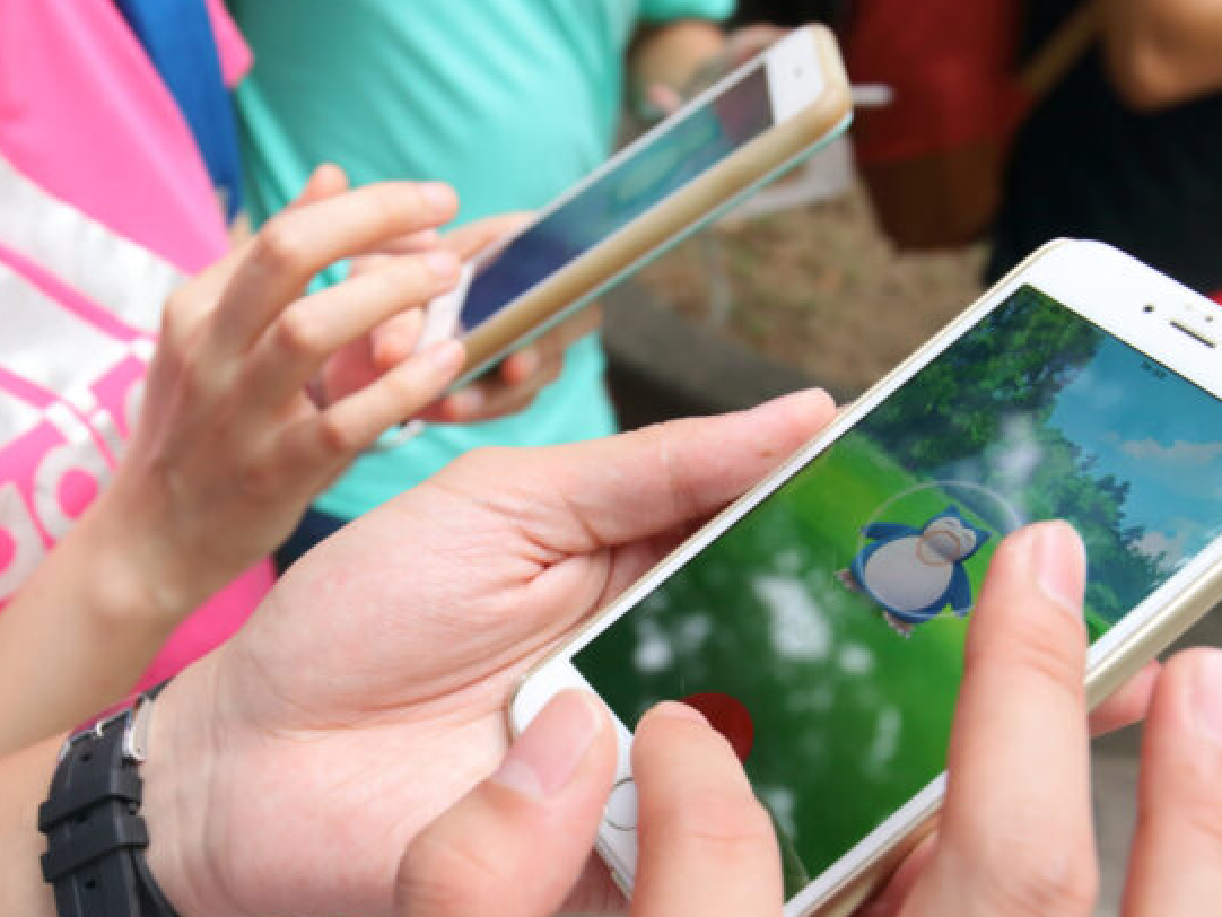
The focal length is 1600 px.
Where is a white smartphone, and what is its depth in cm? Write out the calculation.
Pixel: (649, 197)
Opposite edges: (428, 342), (839, 62)
Size in pixels = √((839 − 428)² + (342 − 62)²) = 497 px
Real size ≈ 12.1 cm
Depth = focal length × real size ÷ size in pixels = 1600 × 12.1 ÷ 497 = 39.0 cm
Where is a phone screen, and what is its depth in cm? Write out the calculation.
Pixel: (920, 552)
Opposite edges: (629, 721), (1191, 382)
Size in pixels = √((1191 − 629)² + (721 − 382)²) = 656 px
Real size ≈ 12.5 cm
Depth = focal length × real size ÷ size in pixels = 1600 × 12.5 ÷ 656 = 30.5 cm
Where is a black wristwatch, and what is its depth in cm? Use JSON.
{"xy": [120, 875], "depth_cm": 29.9}
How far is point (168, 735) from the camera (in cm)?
31.6
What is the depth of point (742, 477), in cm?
30.8
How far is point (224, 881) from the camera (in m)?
0.298
